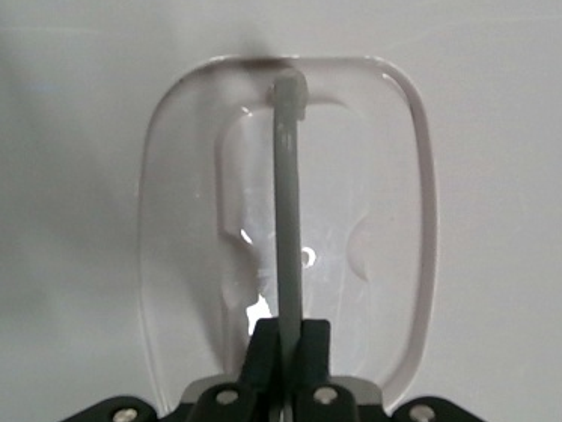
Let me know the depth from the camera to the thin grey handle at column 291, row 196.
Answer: about 0.153 m
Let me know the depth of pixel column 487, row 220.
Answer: about 0.228 m
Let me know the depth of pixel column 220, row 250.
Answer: about 0.190 m
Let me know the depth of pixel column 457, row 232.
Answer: about 0.225 m
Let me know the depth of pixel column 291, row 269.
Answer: about 0.150 m
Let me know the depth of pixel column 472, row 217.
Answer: about 0.226 m
